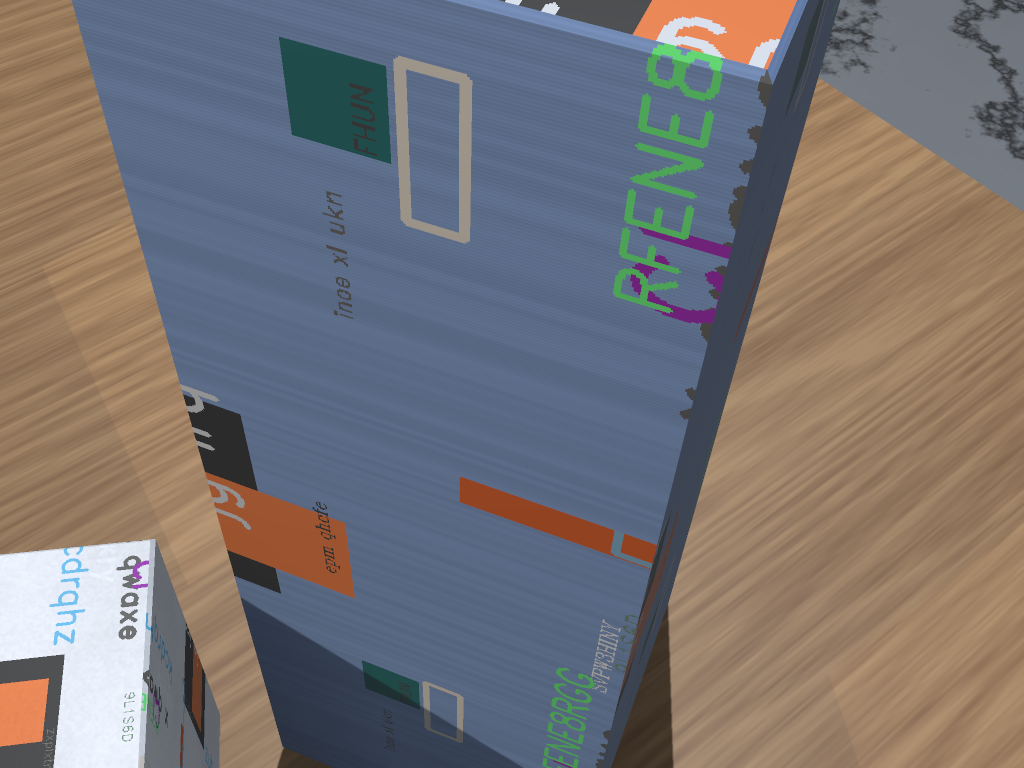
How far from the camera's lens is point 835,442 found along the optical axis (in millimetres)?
339

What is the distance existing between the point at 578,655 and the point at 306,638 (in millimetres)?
61

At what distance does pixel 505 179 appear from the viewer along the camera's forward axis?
0.119 m

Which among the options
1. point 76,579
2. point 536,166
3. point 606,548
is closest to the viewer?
point 536,166

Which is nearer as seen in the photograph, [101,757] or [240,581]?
[101,757]

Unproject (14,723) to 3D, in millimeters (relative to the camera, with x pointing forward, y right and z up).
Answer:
(195, -82, -56)

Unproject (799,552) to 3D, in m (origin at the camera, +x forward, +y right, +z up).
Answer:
(0.315, 0.077, -0.045)

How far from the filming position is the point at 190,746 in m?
0.236

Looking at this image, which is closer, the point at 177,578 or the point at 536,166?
the point at 536,166

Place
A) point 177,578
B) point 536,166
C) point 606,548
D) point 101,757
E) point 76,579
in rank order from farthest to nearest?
point 177,578
point 76,579
point 101,757
point 606,548
point 536,166

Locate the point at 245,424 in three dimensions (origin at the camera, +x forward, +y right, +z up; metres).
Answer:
(0.174, -0.039, -0.006)

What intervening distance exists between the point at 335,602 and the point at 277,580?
1.1 centimetres

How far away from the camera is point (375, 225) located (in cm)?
13.1

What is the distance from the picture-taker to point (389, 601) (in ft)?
0.651

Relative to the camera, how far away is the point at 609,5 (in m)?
0.105

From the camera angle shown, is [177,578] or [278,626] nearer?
[278,626]

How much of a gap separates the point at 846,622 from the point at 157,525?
0.181m

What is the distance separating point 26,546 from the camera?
0.307 meters

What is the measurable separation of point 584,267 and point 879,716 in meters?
0.204

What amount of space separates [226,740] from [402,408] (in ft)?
0.506

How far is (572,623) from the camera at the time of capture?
0.592 ft

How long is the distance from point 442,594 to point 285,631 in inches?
1.94

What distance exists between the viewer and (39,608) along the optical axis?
20.9 centimetres
